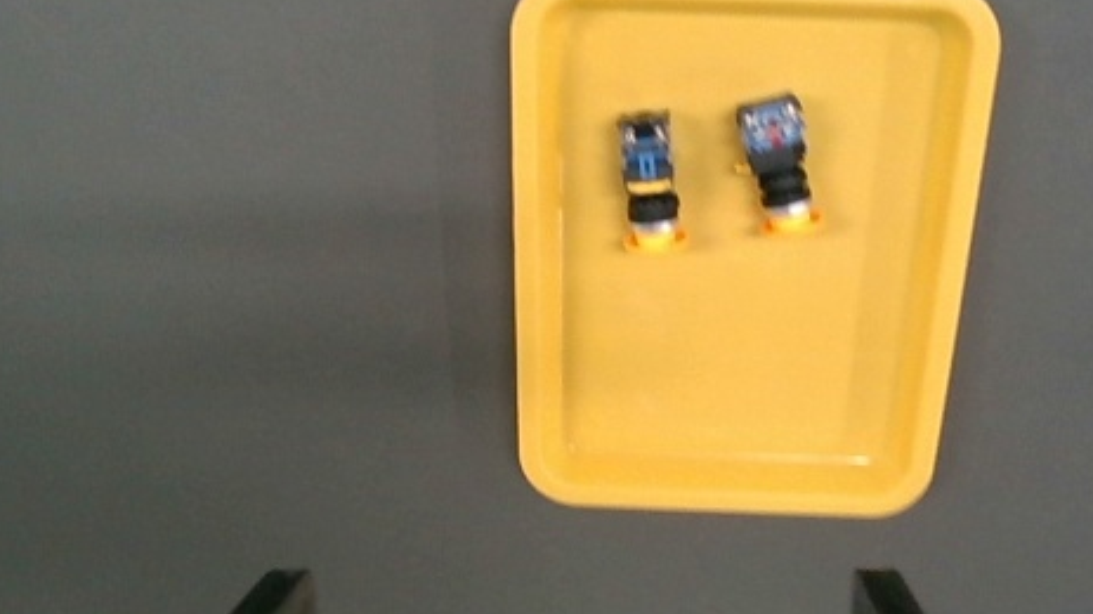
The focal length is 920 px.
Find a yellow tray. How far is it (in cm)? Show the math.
Location: (740, 371)
Endpoints: (515, 235), (966, 250)
Size in pixels = sqrt((966 - 515)^2 + (250 - 235)^2) = 451 px
Actual size: about 26.5 cm
Distance = focal length * actual size / size in pixels = 920 * 26.5 / 451 = 54.1 cm
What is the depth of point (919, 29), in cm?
51.7
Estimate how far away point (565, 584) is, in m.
0.659
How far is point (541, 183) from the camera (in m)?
0.528
